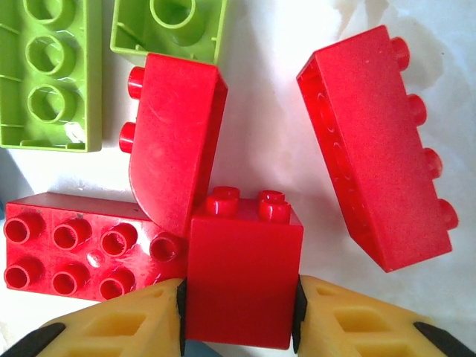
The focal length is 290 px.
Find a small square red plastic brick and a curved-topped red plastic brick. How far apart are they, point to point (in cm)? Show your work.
Small square red plastic brick: pixel (242, 253), depth ~ 8.3 cm
Curved-topped red plastic brick: pixel (175, 141), depth ~ 7.9 cm
Gap across the image ~ 3.6 cm
Depth gap = 8.3 - 7.9 = 0.4 cm
Distance = sqrt(gap across the image**2 + depth gap**2) = sqrt(3.6**2 + 0.4**2) = 3.6 cm
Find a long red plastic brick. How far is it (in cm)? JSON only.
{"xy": [375, 149], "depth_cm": 7.7}
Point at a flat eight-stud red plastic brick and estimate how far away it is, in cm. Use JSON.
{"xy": [74, 253], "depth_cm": 9.9}
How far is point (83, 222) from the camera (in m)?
0.097
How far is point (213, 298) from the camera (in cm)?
8.5
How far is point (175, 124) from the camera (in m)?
0.078
